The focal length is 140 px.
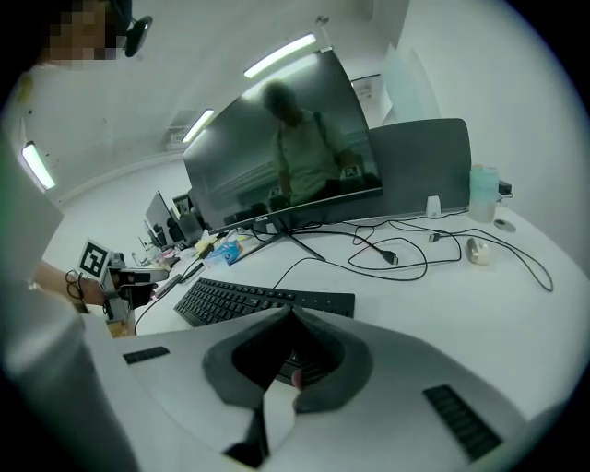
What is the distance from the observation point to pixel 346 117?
0.210 metres

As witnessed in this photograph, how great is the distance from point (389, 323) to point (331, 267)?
15.1cm

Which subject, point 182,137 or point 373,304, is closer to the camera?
point 373,304

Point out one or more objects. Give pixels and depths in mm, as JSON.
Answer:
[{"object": "keyboard", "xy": [248, 300], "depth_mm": 232}]

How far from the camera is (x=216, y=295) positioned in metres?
0.276

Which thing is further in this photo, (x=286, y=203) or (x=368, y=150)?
(x=286, y=203)

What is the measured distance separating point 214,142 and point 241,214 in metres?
0.247

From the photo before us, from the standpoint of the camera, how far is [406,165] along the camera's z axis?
10.45 inches

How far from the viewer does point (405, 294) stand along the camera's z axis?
0.163 metres

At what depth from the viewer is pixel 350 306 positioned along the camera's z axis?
15.9 cm

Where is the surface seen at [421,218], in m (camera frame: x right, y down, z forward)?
(0.346, -0.055, 0.294)

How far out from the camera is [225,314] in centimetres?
21.7

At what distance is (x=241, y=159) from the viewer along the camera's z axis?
0.335 meters

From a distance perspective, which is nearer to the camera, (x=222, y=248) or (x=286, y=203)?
(x=286, y=203)

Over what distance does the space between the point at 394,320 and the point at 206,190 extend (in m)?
0.602

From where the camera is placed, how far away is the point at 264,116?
0.266 metres

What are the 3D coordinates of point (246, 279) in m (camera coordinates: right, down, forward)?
(-0.121, 0.108, 0.342)

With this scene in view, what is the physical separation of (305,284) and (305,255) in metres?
0.098
